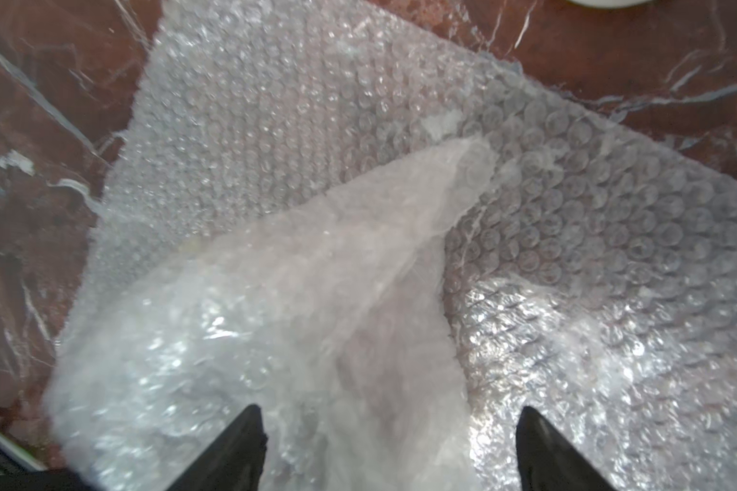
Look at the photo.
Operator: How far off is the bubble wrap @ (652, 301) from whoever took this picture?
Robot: About 145 millimetres from the camera.
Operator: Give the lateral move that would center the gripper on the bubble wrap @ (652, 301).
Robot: Roughly 118 millimetres to the right for the bubble wrap @ (652, 301).
